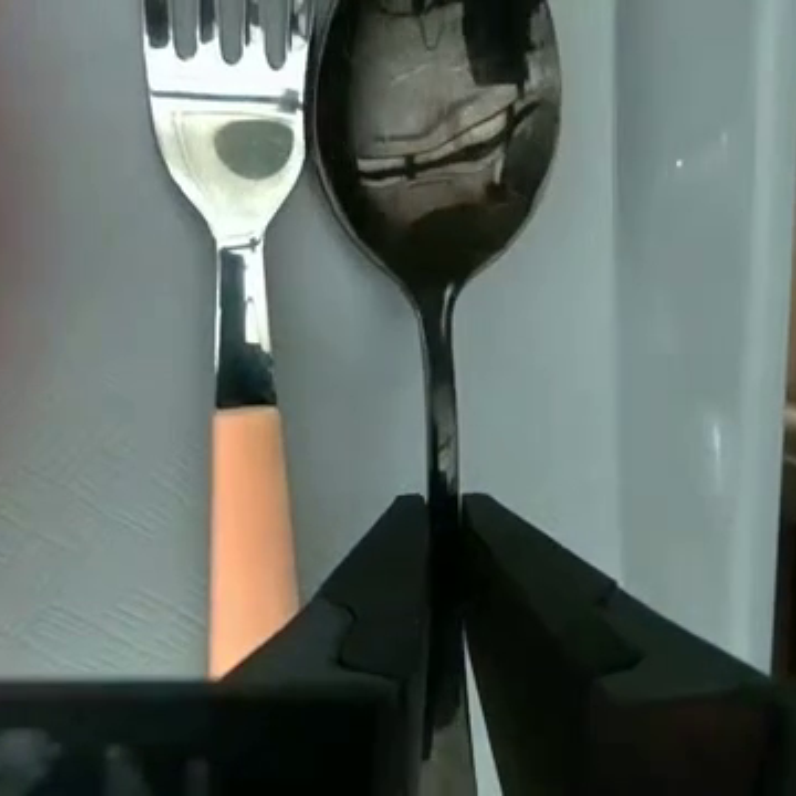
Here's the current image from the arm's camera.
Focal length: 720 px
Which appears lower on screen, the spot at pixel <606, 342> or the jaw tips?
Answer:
The jaw tips.
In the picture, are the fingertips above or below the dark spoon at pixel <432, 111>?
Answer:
Below.
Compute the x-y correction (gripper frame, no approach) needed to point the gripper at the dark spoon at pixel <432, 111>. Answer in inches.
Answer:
0.1 in left, 2.3 in up.
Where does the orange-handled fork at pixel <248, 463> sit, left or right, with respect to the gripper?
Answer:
Left.
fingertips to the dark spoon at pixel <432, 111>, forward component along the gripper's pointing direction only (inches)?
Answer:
0.3 in.
